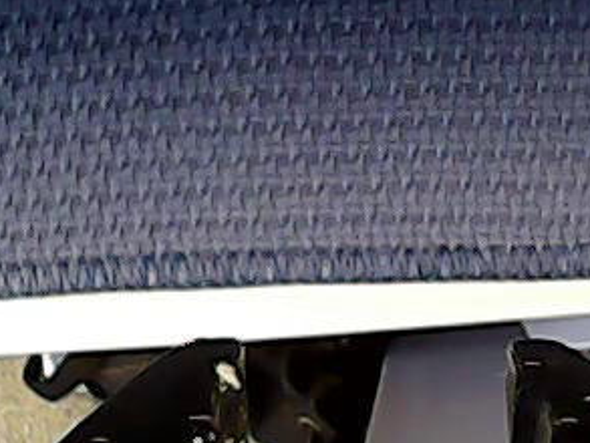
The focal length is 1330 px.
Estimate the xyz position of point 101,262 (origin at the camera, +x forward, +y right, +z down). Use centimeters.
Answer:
(33.9, -4.9, 1.0)

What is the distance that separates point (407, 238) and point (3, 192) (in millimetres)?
103

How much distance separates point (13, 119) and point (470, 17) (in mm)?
117

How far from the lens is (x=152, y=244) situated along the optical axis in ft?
1.10

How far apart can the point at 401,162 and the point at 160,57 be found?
2.57 inches

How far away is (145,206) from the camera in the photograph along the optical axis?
1.099 feet

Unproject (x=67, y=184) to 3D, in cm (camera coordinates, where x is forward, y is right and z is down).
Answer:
(33.6, -5.7, -0.9)

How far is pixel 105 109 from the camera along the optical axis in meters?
0.33

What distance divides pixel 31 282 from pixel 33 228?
0.046ft

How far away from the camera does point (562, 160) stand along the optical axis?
1.067ft

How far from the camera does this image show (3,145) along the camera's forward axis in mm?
335

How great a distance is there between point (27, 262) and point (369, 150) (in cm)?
9.2

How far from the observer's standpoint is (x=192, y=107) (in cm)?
32.9

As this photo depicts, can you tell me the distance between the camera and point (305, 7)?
32.3 cm

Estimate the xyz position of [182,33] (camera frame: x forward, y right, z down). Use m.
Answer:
(0.326, -0.028, -0.046)

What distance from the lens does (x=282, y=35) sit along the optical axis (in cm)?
32.4

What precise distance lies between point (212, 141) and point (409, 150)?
4.9cm

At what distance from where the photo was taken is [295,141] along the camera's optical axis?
0.33 meters
